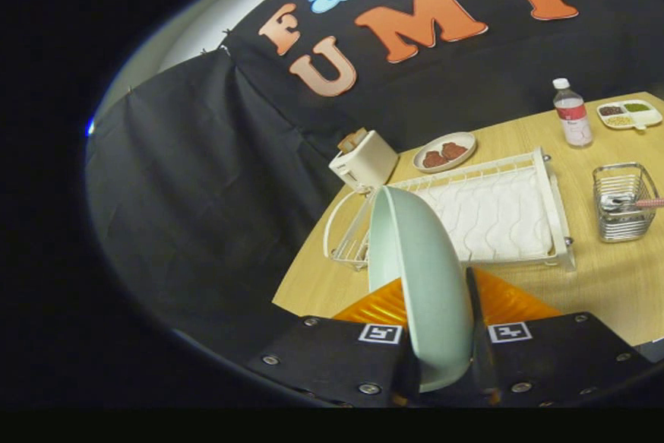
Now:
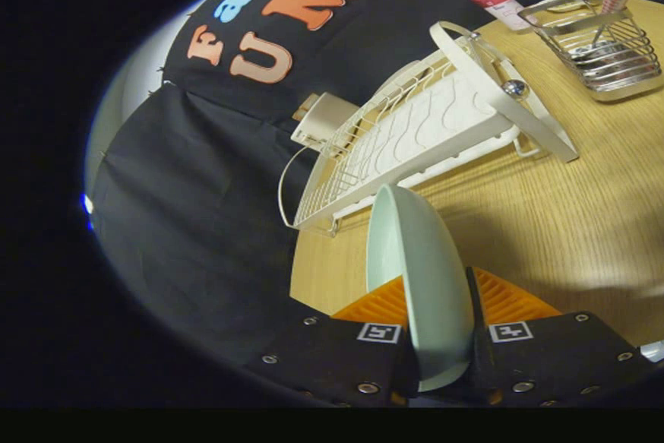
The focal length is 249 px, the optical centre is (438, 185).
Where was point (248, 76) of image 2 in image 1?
[304, 80]
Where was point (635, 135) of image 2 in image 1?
[611, 266]
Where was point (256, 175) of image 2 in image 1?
[266, 178]
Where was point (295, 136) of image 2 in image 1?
[335, 166]
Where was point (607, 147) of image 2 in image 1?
[591, 268]
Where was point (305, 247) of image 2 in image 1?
[306, 263]
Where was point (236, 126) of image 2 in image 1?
[266, 120]
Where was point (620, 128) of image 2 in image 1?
[605, 260]
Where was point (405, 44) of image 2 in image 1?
[458, 111]
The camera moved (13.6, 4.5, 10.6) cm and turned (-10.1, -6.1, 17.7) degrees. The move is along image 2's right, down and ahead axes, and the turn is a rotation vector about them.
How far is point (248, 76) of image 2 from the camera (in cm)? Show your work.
In image 1: (304, 80)
Lens distortion: too large to triangulate
Estimated depth ≈ 65.8 cm
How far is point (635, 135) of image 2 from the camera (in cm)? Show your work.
In image 1: (611, 266)
Lens distortion: too large to triangulate
Estimated depth ≈ 14.8 cm
